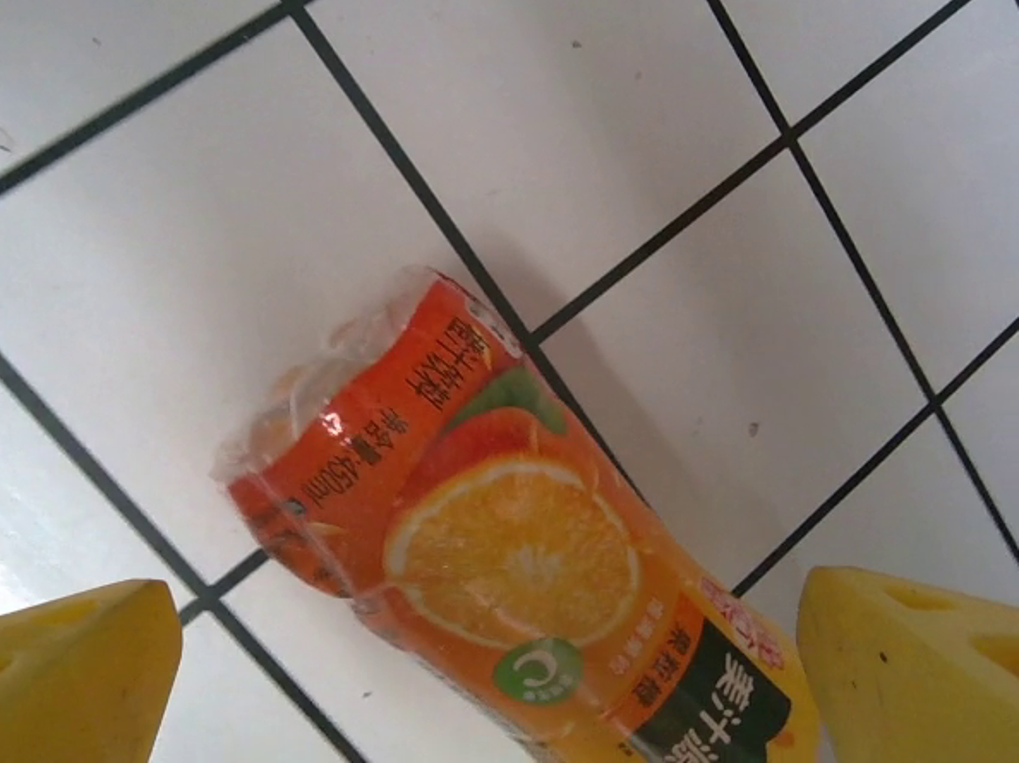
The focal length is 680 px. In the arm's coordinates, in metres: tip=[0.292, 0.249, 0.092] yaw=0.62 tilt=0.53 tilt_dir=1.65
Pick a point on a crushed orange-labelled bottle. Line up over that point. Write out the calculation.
Crushed orange-labelled bottle: pixel (410, 470)
Where the gripper would land: (448, 564)
Gap right in the picture ≈ -0.006 m
Gap up in the picture ≈ 0.017 m
Picture right, in the arm's axes = (cos(yaw), sin(yaw)) = (cos(0.62), sin(0.62)) = (0.814, 0.581)
Picture up, in the arm's axes = (-sin(yaw), cos(yaw)) = (-0.581, 0.814)
Move = gap right · picture right + gap up · picture up = -0.006 · (0.814, 0.581) + 0.017 · (-0.581, 0.814) = (-0.015, 0.010) m
Target = tip + move = (0.292, 0.249) + (-0.015, 0.010) = (0.277, 0.259) m
Length of the move = √((-0.015)² + 0.010²) = 0.018 m
Already lined up (within 0.02 m)? 0.018 < 0.02, so yes
